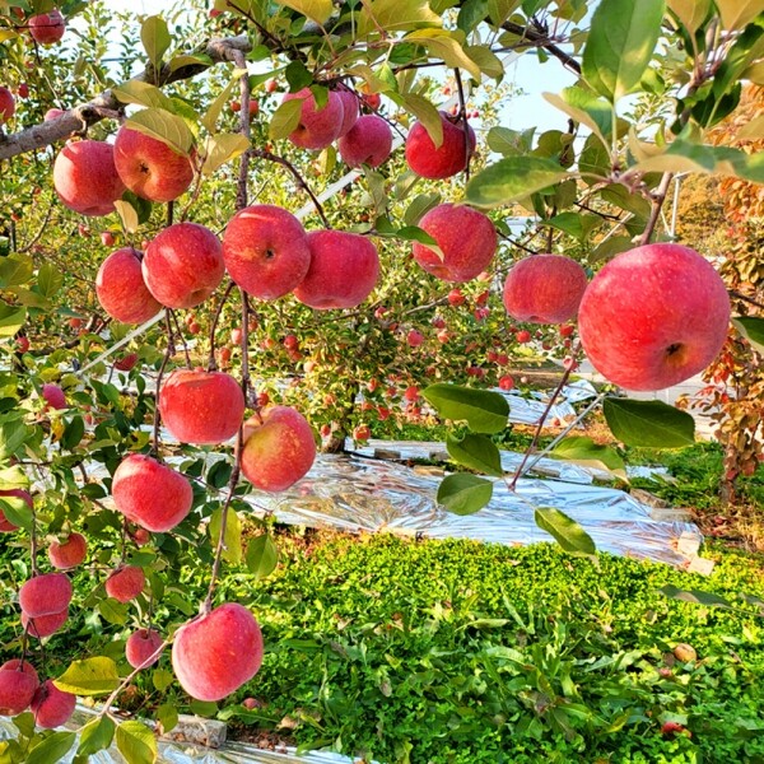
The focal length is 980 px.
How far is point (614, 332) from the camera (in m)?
0.798
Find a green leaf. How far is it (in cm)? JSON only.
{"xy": [513, 180], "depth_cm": 70.1}
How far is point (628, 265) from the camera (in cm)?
78.3
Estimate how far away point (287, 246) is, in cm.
101.6
